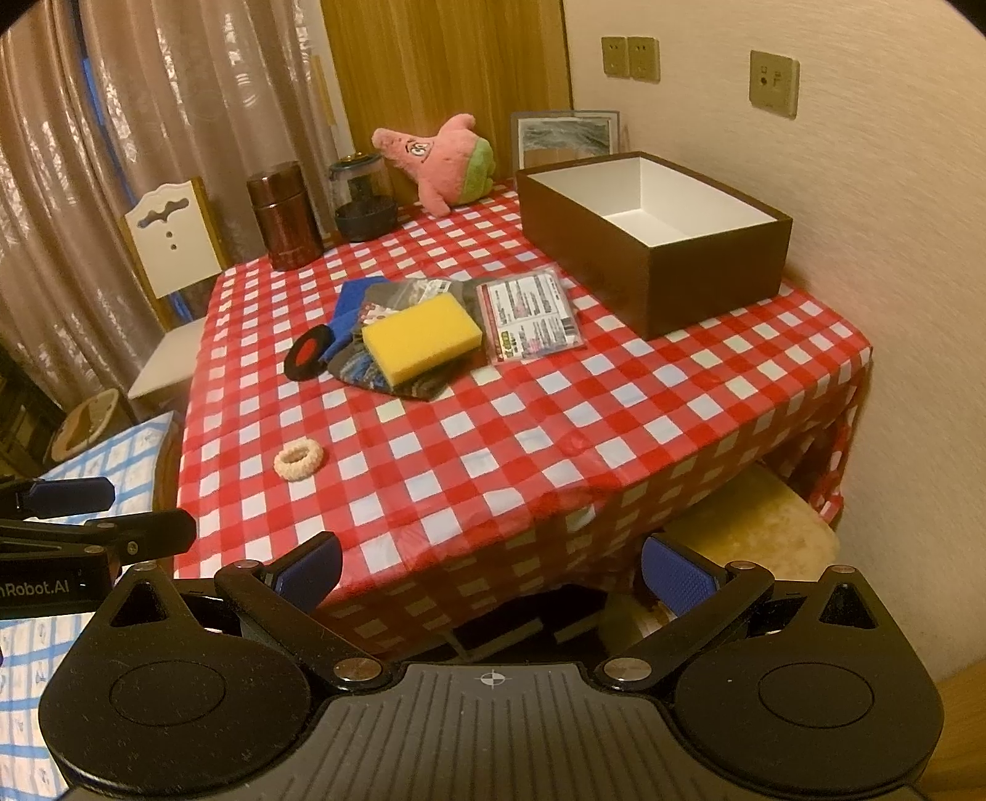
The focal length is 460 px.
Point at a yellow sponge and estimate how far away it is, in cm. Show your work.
Location: (432, 332)
Opposite edges: (374, 359), (467, 314)
Size in pixels = √((467 − 374)² + (359 − 314)²) = 103 px
Actual size ≈ 11.1 cm
Depth = focal length × actual size ÷ size in pixels = 460 × 11.1 ÷ 103 = 49.6 cm
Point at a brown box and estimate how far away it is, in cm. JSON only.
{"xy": [672, 248], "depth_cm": 41.2}
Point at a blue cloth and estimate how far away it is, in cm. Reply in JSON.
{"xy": [131, 466], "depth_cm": 86.0}
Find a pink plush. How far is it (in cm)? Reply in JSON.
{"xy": [450, 165], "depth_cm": 76.0}
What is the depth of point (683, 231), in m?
0.67
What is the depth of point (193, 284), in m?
1.46
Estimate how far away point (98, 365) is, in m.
1.46
